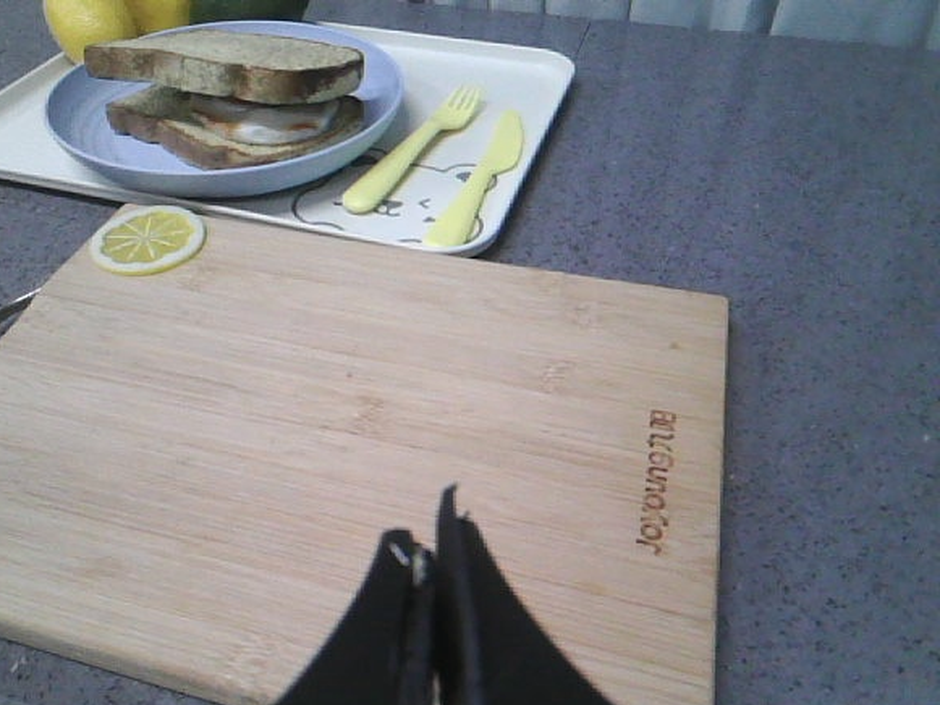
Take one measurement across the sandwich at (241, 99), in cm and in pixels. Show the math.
Physical size ≈ 15.4 cm
Endpoints: (118, 99), (356, 99)
Size in pixels = 356 - 118 = 238 px
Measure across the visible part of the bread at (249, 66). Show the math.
Physical size ≈ 15.9 cm
Endpoints: (90, 47), (360, 80)
Size in pixels = sqrt((360 - 90)^2 + (80 - 47)^2) = 272 px
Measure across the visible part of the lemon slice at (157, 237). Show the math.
Physical size ≈ 5.8 cm
Endpoints: (93, 254), (204, 226)
Size in pixels = sqrt((204 - 93)^2 + (254 - 226)^2) = 114 px
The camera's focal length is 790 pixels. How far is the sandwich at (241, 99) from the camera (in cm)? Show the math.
Distance from the camera = focal length * physical size / size in pixels = 790 * 15.4 / 238 = 51.1 cm
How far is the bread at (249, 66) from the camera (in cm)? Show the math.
Distance from the camera = focal length * physical size / size in pixels = 790 * 15.9 / 272 = 46.2 cm
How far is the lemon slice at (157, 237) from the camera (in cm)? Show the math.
Distance from the camera = focal length * physical size / size in pixels = 790 * 5.8 / 114 = 40.2 cm
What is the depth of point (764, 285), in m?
0.42
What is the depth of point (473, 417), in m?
0.33
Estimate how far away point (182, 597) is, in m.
0.28
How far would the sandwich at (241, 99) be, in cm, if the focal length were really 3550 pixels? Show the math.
Distance from the camera = focal length * physical size / size in pixels = 3550 * 15.4 / 238 = 229.7 cm
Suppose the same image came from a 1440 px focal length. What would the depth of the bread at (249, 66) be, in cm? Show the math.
Distance from the camera = focal length * physical size / size in pixels = 1440 * 15.9 / 272 = 84.2 cm
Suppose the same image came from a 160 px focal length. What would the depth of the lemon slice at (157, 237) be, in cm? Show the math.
Distance from the camera = focal length * physical size / size in pixels = 160 * 5.8 / 114 = 8.1 cm
